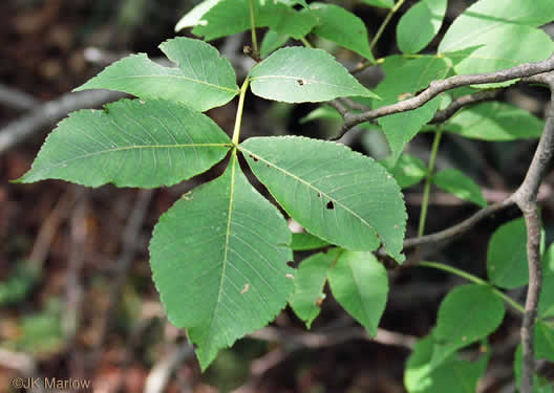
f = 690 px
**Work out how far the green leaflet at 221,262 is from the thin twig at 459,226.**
16.9 cm

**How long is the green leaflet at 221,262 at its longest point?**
10.4 cm

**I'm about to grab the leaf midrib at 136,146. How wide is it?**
0.1 cm

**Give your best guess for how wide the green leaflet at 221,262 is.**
6.8 cm

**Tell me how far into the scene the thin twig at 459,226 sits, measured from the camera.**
42.4 cm

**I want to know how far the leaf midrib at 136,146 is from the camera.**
33.7 cm

